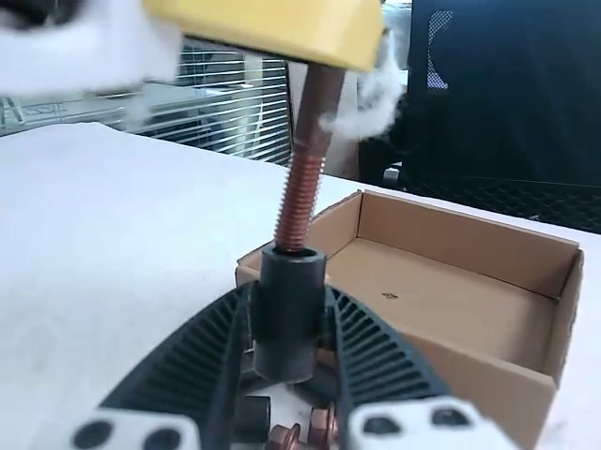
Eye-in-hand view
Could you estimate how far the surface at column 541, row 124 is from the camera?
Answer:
23.6 in
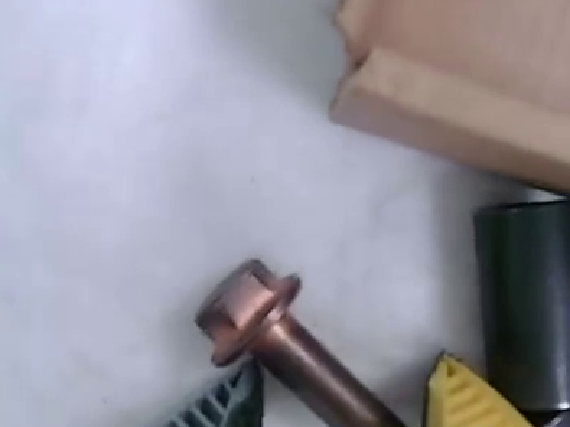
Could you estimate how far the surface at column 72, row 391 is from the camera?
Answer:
5.0 in
